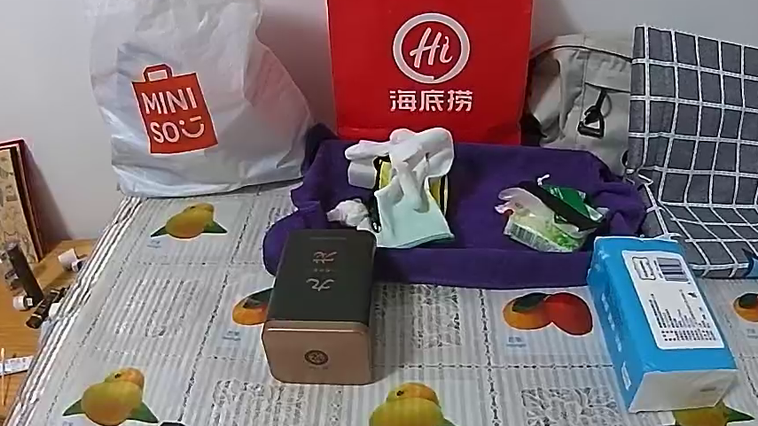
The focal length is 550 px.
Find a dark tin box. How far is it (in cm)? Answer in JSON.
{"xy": [321, 308], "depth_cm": 40.0}
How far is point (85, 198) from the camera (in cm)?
80.2
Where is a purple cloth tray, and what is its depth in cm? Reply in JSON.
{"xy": [476, 264], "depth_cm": 49.9}
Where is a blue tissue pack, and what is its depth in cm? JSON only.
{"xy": [658, 326], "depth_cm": 40.0}
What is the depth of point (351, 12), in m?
0.545
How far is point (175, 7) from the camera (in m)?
0.443
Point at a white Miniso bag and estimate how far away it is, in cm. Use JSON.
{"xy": [183, 78], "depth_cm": 48.7}
